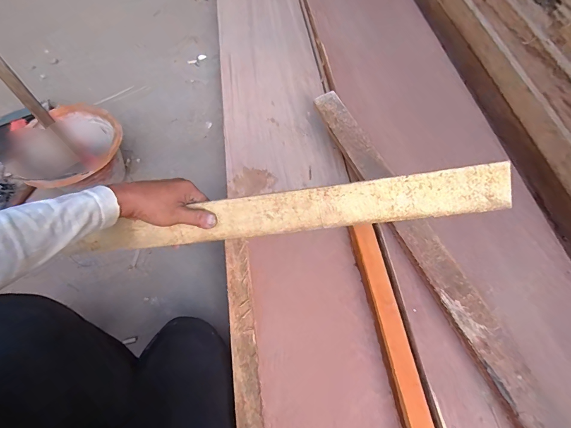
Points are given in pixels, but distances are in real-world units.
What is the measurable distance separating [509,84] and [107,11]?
4.666 feet

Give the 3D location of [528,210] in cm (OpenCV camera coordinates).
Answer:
(48.0, -0.8, 64.1)

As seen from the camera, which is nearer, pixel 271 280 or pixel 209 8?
pixel 271 280

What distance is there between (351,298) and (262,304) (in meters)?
0.176

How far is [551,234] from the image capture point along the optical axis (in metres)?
0.622

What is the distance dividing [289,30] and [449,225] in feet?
2.933

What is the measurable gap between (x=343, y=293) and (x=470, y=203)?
0.332 meters

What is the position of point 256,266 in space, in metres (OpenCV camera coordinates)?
(-0.060, 0.111, 0.681)

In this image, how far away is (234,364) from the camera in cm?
53.9

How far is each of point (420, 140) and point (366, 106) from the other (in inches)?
7.28

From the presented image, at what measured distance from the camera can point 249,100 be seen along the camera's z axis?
946mm

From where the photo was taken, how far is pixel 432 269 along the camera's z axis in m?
0.561

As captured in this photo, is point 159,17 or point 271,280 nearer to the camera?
point 271,280

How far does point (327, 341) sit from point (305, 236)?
0.216 m

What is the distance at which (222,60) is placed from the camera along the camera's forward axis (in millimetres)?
1081

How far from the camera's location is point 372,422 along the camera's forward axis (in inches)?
21.06

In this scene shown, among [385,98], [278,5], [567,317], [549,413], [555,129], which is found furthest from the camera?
[278,5]

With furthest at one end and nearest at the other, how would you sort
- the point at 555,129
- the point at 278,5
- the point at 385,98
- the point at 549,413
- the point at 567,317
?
the point at 278,5 → the point at 385,98 → the point at 555,129 → the point at 567,317 → the point at 549,413

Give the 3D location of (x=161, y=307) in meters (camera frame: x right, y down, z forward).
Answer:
(-0.289, 0.218, 0.759)

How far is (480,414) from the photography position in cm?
49.0

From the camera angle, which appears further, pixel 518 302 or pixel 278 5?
pixel 278 5

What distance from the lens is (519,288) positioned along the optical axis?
57.7 centimetres

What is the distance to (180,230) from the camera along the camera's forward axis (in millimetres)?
473
